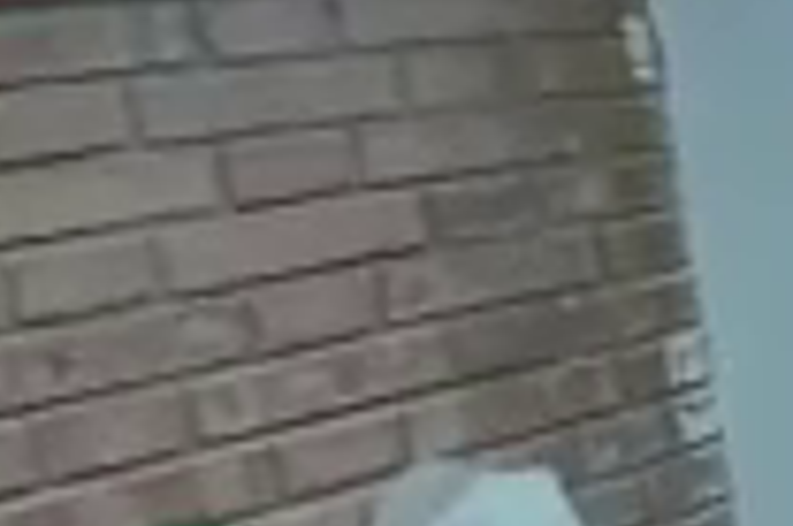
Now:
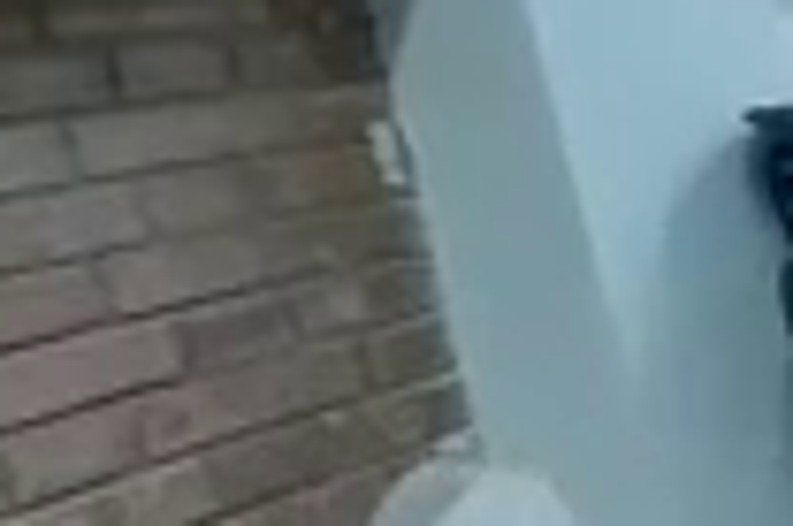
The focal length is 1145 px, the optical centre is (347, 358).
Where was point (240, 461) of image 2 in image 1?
[475, 333]
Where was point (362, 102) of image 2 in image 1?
out of view
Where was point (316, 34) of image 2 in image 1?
out of view
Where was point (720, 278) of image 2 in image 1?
out of view
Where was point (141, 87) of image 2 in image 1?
out of view
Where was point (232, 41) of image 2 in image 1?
out of view
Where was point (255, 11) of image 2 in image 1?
out of view
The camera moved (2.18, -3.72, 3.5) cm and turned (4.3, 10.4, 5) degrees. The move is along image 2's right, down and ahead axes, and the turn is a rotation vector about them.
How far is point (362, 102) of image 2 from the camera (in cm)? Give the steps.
Same point in image 1: out of view, so can't triangulate
Depth by eye: about 111.8 cm
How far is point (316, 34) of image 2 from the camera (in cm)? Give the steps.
Same point in image 1: out of view, so can't triangulate
Depth by eye: about 109.4 cm
